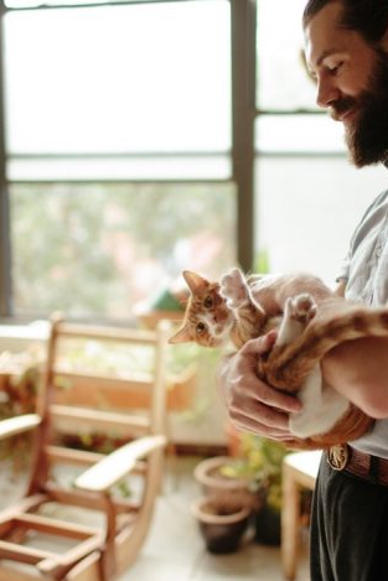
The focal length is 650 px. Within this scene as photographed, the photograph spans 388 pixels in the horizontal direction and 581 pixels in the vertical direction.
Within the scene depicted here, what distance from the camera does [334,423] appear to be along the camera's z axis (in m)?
0.84

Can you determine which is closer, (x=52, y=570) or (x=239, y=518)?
(x=52, y=570)

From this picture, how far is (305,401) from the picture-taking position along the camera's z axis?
82 cm

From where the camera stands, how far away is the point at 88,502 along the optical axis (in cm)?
283

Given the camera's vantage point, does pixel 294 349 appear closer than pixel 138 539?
Yes

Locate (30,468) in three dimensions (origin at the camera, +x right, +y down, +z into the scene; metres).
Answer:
(-0.78, 0.85, 3.14)

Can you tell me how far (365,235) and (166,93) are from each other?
114 inches

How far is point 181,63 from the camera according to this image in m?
3.78

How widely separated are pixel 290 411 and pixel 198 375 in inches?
108

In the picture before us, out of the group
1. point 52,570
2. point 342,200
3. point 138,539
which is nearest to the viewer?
point 52,570

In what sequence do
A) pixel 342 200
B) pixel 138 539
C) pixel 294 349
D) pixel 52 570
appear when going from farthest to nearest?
pixel 342 200 > pixel 138 539 > pixel 52 570 > pixel 294 349

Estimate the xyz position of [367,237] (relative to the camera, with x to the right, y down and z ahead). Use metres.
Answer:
(0.30, -0.09, 1.11)

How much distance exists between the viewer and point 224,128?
3779 millimetres

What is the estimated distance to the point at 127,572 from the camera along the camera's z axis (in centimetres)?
261

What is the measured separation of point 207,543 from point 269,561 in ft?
0.89

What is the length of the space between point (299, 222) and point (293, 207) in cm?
9

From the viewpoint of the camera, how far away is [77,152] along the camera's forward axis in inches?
157

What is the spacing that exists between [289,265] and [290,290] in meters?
2.89

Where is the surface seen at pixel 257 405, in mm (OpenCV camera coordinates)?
(85, 155, 879)

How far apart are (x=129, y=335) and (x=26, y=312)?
1.74 metres

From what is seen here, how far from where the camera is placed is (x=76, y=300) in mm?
4957

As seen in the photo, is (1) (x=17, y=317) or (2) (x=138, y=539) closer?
(2) (x=138, y=539)

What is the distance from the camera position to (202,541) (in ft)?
9.47
